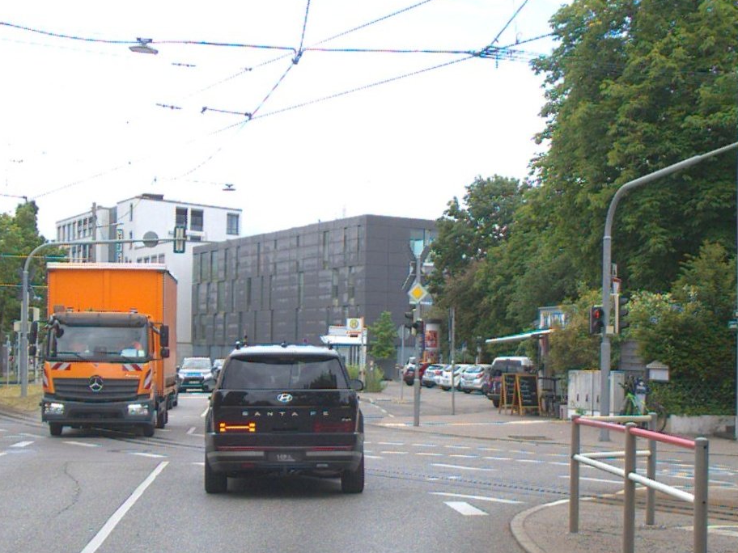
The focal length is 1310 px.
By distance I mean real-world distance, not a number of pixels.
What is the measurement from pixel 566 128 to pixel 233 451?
30431 millimetres

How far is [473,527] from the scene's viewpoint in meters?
11.5

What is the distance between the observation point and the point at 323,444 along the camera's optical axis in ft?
46.6

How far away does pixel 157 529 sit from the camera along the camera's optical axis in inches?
475

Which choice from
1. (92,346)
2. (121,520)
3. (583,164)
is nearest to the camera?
(121,520)

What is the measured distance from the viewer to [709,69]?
129ft

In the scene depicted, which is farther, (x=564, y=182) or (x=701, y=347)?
(x=564, y=182)

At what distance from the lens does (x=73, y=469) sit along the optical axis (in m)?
19.1

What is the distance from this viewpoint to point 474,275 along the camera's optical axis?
78.9 meters

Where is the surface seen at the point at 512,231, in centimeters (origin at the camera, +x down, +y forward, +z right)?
(-230, 7175, 780)

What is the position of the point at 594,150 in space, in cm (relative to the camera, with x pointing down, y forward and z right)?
(-379, 4217, 713)

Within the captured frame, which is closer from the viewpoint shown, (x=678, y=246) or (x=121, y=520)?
(x=121, y=520)

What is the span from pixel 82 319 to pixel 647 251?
19.8 m

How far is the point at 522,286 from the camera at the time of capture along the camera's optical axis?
63425 millimetres

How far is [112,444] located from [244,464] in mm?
11457

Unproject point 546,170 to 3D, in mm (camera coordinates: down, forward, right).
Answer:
(-3614, 47628, 6364)

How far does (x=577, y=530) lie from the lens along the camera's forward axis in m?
11.0

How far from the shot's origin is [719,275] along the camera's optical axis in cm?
3405

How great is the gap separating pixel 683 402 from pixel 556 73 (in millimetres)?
15363

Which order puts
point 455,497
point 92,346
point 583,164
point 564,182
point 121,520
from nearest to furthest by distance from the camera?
point 121,520 → point 455,497 → point 92,346 → point 583,164 → point 564,182

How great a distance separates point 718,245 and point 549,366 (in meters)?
6.49

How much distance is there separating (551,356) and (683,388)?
5.07 metres
